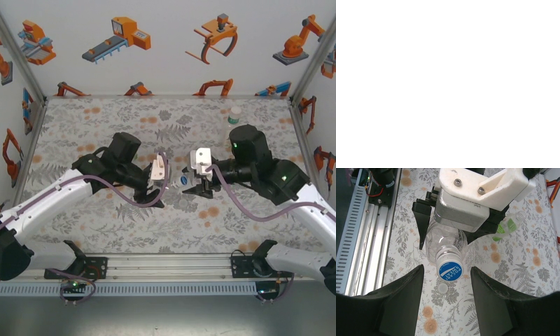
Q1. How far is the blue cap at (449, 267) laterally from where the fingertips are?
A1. right 0.3 centimetres

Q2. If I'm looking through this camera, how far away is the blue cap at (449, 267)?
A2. roughly 14.4 centimetres

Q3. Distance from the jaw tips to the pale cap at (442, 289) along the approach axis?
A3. roughly 11.1 centimetres

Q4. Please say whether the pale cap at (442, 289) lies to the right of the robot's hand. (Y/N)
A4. N

